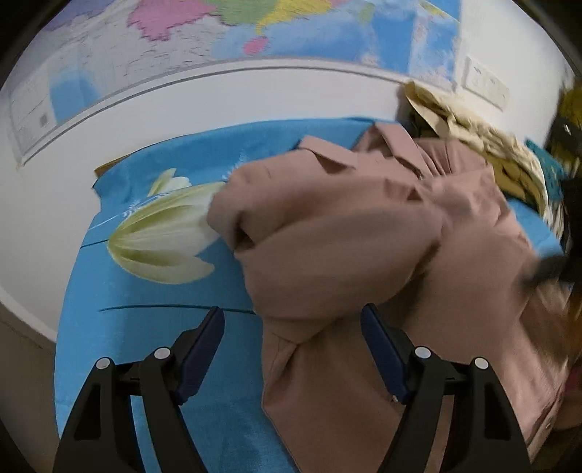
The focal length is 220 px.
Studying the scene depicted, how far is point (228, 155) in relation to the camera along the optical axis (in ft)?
1.10

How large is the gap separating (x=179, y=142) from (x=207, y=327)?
1.107 feet

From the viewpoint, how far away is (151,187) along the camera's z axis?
1.039 feet

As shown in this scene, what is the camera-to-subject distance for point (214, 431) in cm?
12.6

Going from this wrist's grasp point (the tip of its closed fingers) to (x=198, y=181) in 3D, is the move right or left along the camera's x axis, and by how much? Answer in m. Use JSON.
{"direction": "left", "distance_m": 0.155}

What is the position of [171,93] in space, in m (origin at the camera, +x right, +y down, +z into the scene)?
(-0.197, -0.252, 0.251)

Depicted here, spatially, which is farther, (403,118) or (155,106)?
(403,118)

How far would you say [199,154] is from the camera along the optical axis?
321 millimetres

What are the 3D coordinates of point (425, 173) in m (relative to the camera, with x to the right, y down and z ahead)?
(0.206, -0.122, 0.294)

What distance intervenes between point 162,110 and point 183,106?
0.04 meters

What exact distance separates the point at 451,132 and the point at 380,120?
0.15 metres

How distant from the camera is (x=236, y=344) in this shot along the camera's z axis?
0.18 meters

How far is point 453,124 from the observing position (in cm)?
30.6

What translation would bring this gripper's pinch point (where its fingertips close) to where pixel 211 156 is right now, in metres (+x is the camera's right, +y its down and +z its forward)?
(-0.137, -0.190, 0.198)

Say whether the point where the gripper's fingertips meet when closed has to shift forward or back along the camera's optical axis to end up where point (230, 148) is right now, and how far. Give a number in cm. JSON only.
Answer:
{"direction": "forward", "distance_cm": 20.0}

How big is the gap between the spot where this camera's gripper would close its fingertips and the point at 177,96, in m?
0.36

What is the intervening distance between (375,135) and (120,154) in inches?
18.44

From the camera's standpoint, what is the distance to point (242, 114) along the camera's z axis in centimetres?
31.9

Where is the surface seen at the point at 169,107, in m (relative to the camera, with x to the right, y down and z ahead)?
(-0.204, -0.235, 0.268)

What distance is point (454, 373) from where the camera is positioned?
0.06 meters

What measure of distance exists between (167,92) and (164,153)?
0.348 feet

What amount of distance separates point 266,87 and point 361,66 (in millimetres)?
177

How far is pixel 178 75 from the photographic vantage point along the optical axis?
0.761 ft
